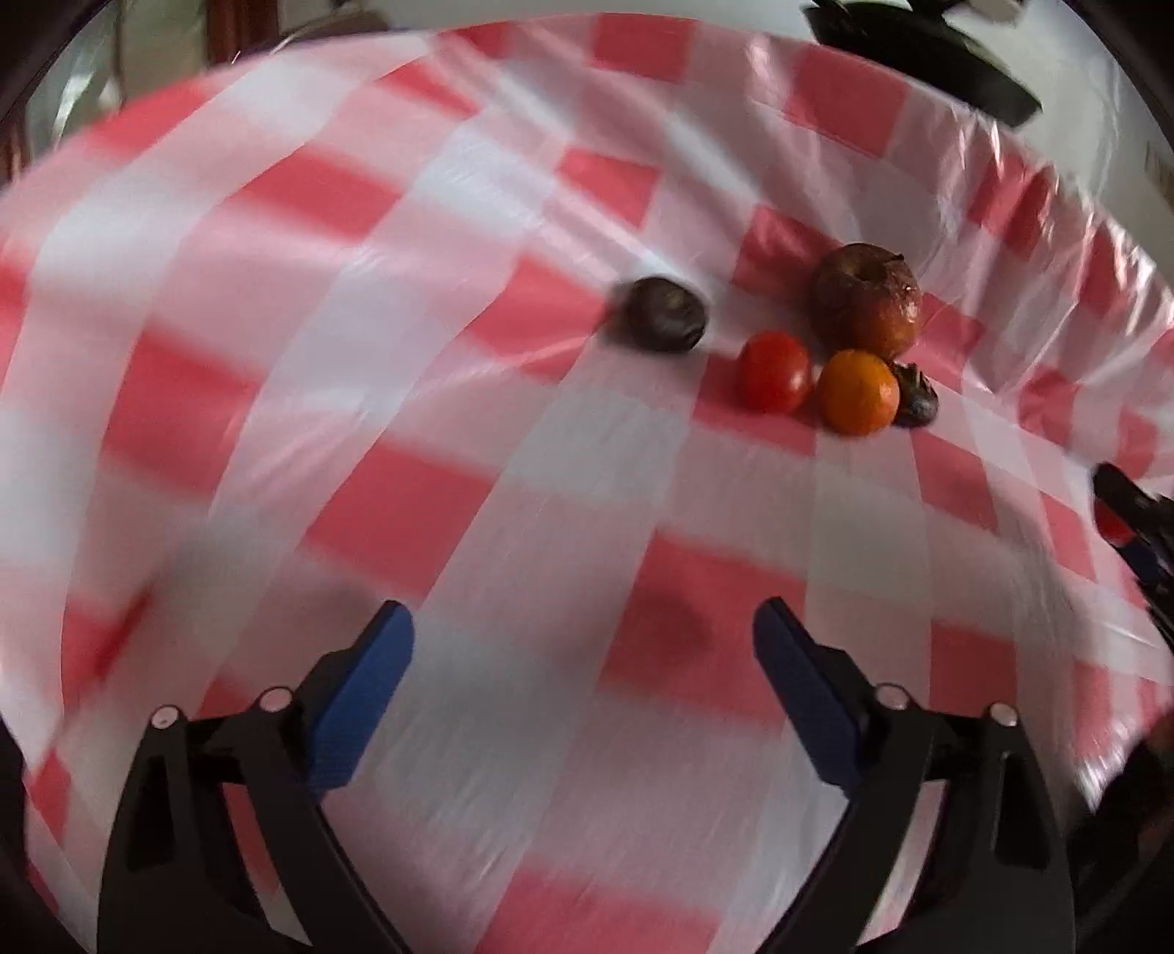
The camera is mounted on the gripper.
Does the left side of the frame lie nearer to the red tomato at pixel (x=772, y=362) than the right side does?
No
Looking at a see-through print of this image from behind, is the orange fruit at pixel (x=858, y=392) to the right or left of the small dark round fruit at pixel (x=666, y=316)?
Left
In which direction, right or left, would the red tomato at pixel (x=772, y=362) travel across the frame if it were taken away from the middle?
Right
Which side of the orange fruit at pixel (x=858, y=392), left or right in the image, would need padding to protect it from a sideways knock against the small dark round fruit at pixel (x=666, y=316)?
Left
